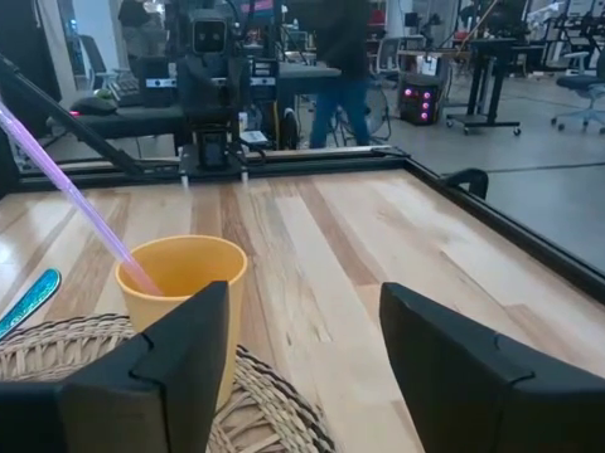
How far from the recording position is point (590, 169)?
154.44 inches

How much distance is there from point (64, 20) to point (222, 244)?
501.4cm

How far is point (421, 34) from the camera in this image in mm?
5227

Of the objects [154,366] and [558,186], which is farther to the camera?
[558,186]

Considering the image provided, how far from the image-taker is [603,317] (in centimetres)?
39.9

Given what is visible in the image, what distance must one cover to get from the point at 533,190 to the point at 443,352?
3.794 metres

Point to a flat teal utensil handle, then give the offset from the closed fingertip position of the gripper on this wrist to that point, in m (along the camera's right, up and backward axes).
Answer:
[11, 318], offset (-0.164, -0.032, -0.104)

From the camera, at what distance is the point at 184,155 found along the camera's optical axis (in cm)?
77.0

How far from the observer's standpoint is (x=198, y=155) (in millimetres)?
739

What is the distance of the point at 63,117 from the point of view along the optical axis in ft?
2.147

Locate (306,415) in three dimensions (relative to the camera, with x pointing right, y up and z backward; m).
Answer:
(0.002, -0.130, -0.278)

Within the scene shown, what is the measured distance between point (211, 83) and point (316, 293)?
30.5 cm

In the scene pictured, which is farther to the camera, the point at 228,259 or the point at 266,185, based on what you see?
the point at 266,185

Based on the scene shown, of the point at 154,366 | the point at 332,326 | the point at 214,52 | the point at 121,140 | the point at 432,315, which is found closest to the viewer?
the point at 154,366

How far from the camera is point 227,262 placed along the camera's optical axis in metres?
0.268

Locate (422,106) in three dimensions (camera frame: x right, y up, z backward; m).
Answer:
(1.543, 1.558, -5.442)

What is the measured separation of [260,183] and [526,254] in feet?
1.395

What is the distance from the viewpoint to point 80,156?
2.772 ft
